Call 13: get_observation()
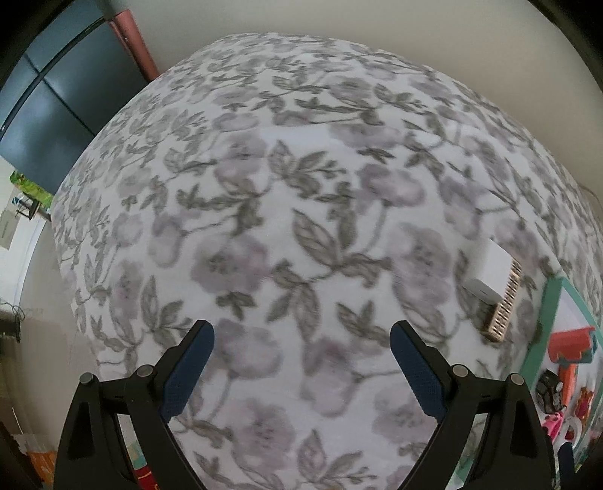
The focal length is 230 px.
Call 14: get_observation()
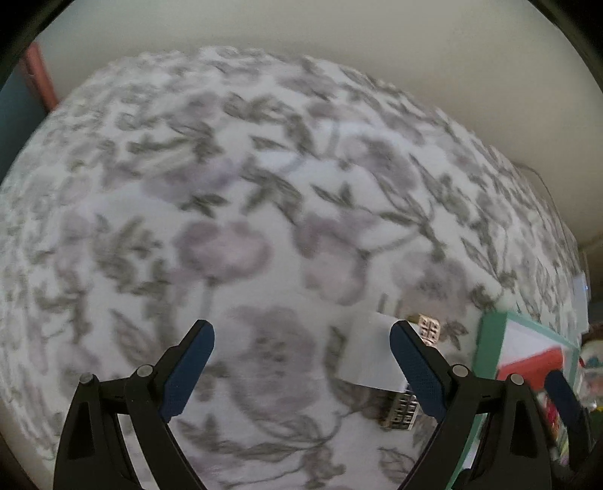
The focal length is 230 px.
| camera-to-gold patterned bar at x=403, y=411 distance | 11 cm |
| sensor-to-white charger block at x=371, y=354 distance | 11 cm |
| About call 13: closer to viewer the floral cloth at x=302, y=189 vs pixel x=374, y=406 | pixel x=374, y=406 |
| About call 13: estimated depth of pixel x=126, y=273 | 21 cm |
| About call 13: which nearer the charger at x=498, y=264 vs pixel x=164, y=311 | the charger at x=498, y=264 |
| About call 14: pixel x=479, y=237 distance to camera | 18 cm |
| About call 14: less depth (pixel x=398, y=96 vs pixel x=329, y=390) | pixel x=329, y=390 |
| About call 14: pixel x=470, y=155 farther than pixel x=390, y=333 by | 10 cm |
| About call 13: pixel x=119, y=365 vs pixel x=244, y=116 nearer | pixel x=119, y=365 |
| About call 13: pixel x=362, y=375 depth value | 16 cm |
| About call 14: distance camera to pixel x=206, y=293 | 14 cm |
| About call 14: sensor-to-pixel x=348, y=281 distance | 15 cm |
